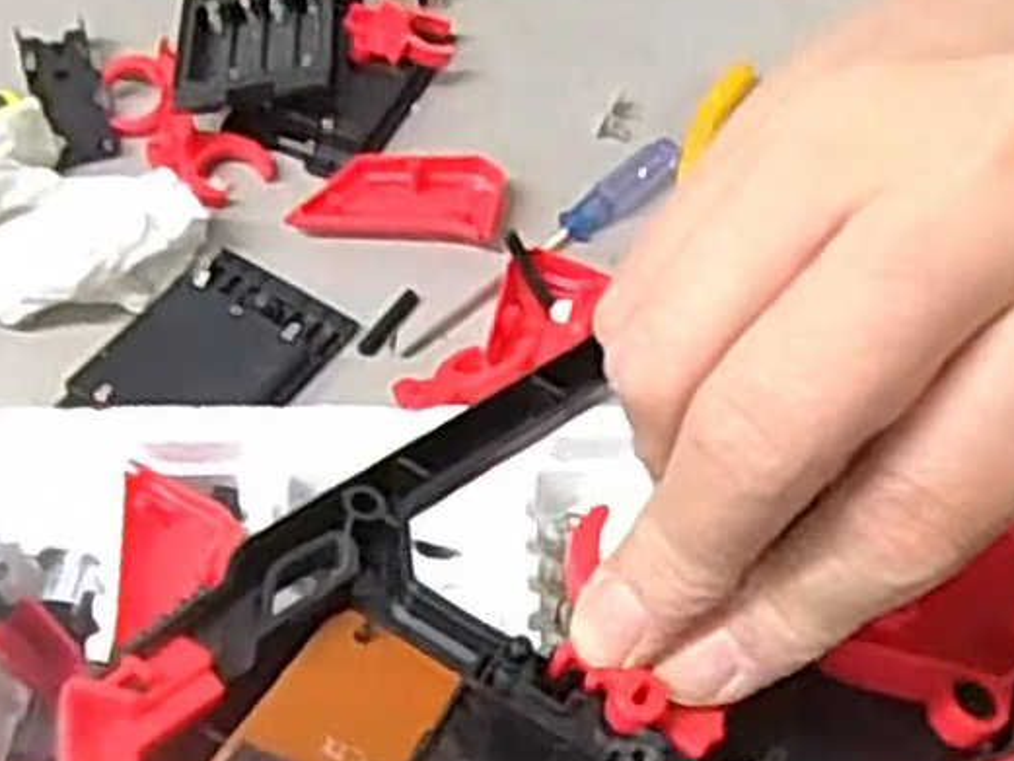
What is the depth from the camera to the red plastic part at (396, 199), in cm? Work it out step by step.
Edge pixels: (286, 215), (504, 228)
Physical size across the view ≈ 7.2 cm
Apparent size = √((504 − 286)² + (228 − 215)²) = 218 px
Focal length ≈ 1410 px
Distance from the camera = focal length × physical size ÷ apparent size = 1410 × 7.2 ÷ 218 = 46.6 cm
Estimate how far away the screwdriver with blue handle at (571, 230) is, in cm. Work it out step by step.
Edge pixels: (405, 357), (672, 136)
Physical size across the view ≈ 11.2 cm
Apparent size = √((672 − 405)² + (357 − 136)²) = 347 px
Distance from the camera = focal length × physical size ÷ apparent size = 1410 × 11.2 ÷ 347 = 45.5 cm
